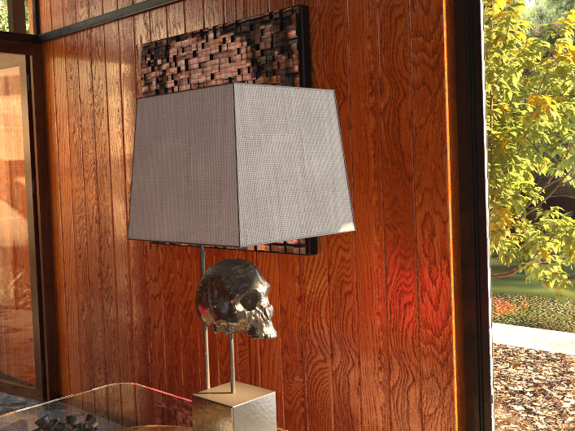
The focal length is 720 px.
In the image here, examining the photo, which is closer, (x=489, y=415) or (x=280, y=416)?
(x=489, y=415)

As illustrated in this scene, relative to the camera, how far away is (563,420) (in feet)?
6.96

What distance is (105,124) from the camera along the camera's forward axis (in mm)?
3396

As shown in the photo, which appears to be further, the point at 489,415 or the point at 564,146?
the point at 489,415

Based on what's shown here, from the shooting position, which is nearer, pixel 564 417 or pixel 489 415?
pixel 564 417

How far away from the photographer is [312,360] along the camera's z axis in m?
2.63

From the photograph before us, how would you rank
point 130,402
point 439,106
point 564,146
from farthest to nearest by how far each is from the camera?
point 439,106, point 564,146, point 130,402

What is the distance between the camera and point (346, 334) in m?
2.52

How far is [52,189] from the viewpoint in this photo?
3769 mm

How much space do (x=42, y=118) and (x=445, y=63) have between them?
236 centimetres

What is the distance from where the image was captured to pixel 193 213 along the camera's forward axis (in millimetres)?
1265

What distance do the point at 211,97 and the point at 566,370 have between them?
1415 millimetres

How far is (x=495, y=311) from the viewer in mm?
2230

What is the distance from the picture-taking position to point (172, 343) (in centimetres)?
317

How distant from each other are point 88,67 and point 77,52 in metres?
0.13

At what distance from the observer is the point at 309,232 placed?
1.32 m

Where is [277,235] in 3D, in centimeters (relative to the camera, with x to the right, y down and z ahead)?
(-2, 3, 126)

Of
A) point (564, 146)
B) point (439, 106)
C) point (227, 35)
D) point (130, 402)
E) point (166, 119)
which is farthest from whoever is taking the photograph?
point (227, 35)

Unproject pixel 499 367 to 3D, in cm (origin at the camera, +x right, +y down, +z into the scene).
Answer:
(64, 46, 224)

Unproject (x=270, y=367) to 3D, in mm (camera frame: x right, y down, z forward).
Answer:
(-67, 582, 2775)

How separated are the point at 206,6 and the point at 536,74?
136 centimetres

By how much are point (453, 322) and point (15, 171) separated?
2638 millimetres

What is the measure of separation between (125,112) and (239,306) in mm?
2122
